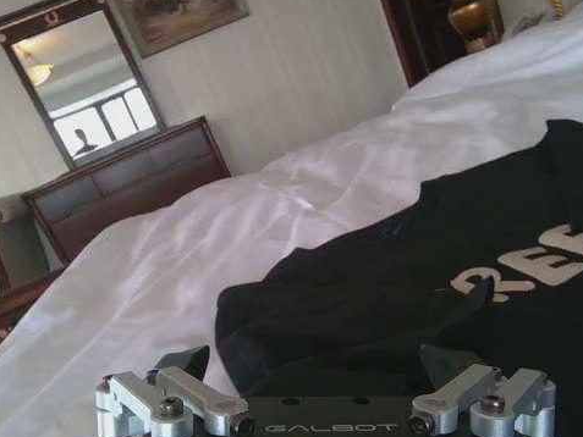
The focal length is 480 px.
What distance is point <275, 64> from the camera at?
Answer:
351.2 cm
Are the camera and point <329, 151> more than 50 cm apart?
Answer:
yes
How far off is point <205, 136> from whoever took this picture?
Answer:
298.4 cm
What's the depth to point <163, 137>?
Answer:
292.3 cm
